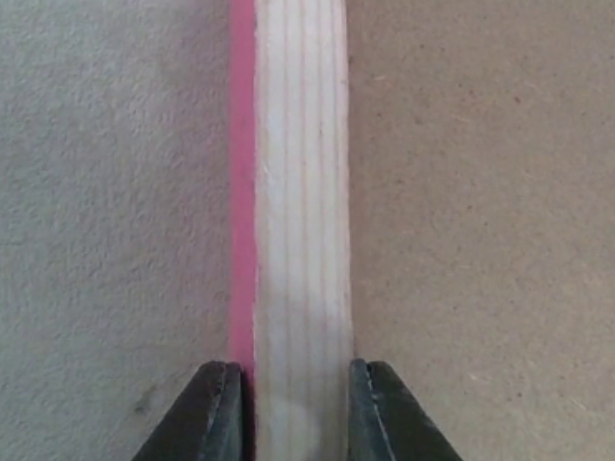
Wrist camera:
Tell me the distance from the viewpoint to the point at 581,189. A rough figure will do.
12cm.

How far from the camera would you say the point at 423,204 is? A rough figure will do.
11cm.

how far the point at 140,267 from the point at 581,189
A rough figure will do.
8cm.

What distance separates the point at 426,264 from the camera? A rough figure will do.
11cm.

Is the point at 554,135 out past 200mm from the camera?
No.

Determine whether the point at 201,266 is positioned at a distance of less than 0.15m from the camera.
Yes.

